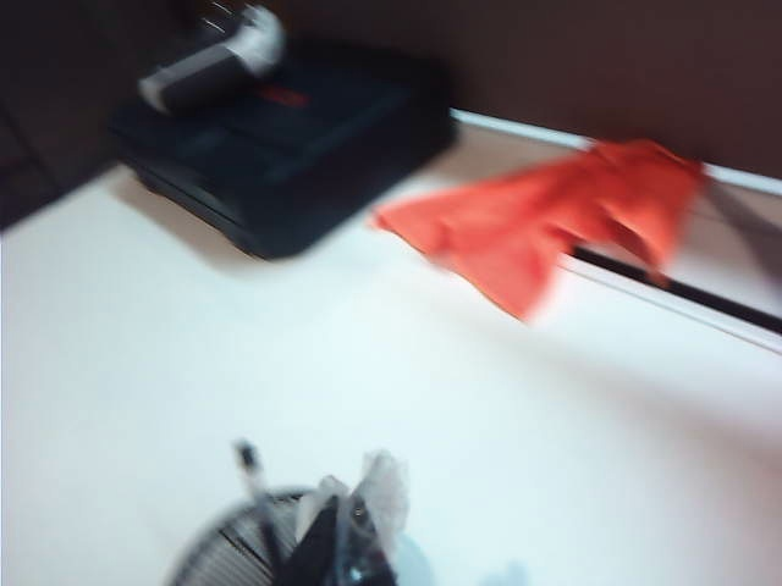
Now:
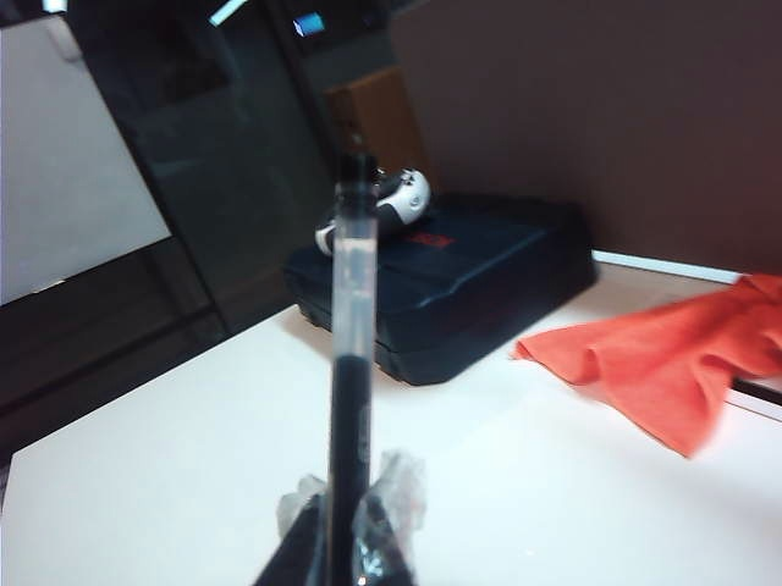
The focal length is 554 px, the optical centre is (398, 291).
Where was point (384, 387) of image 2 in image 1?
[233, 262]
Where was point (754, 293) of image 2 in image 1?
[599, 161]
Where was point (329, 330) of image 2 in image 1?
[168, 198]
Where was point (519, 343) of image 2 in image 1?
[377, 213]
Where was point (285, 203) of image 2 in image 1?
[112, 33]
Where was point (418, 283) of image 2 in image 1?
[266, 149]
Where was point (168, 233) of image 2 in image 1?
out of view
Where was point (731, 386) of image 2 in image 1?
[568, 253]
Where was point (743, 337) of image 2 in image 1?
[582, 206]
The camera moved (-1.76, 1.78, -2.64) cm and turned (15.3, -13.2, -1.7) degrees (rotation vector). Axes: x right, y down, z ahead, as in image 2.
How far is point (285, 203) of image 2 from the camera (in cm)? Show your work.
Match in image 1: (112, 33)
Lens distortion: small
Without the rotation = (112, 33) rotated by (-15.3, 13.2, 1.7) degrees = (279, 205)
Shift in x = 279 - 285 = -6 px, too small to triangulate
Depth: about 263.4 cm
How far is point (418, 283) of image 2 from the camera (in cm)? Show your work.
Match in image 1: (266, 149)
Lens distortion: small
Without the rotation = (266, 149) rotated by (-15.3, 13.2, 1.7) degrees = (401, 300)
Shift in x = 401 - 418 = -17 px
Pixels from centre = 401 - 398 = 3 px
Depth = (focal length * move right - pixels from centre * move ahead) / shift = (554 * (-1.76) - 3 * (-2.64)) / (-17) = (-975.04 - (-7.92)) / (-17) = -967.12 / (-17) = 56.9 cm
